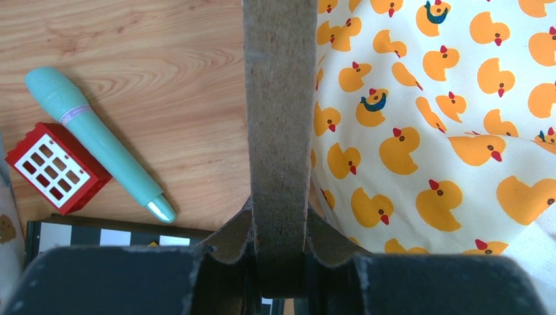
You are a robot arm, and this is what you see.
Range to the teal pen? ~12.7 inches.
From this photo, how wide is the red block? ~2.9 inches.
